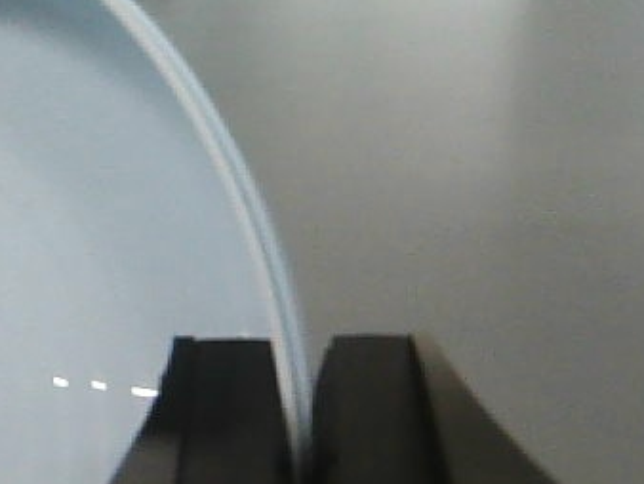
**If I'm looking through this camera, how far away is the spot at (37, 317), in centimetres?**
Approximately 18.6 cm.

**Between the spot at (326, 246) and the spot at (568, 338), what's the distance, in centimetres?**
roughly 50.4 cm

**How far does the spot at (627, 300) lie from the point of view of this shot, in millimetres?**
That's 1595 mm.

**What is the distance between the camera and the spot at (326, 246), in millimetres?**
Close to 1835 mm.

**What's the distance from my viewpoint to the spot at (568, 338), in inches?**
About 60.7 in.

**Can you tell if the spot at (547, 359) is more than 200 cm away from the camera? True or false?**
False

